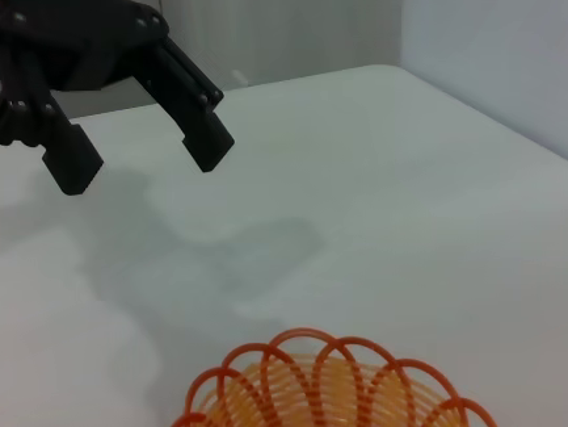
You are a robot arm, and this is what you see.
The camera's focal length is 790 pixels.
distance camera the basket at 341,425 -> Approx. 36.9 cm
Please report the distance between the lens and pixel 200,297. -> Approx. 50.1 cm
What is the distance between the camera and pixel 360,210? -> Approx. 59.3 cm
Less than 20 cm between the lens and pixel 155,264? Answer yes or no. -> No
